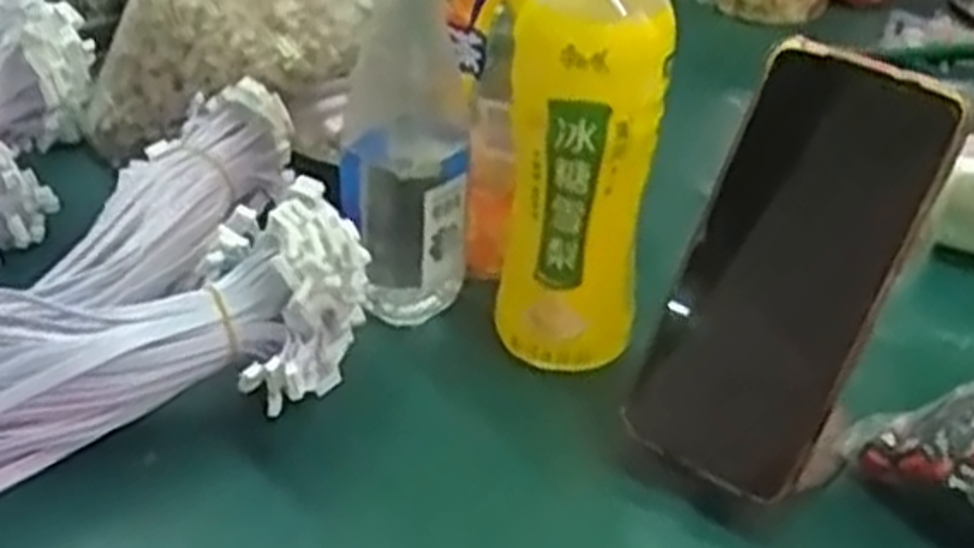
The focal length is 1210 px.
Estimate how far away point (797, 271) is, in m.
0.454
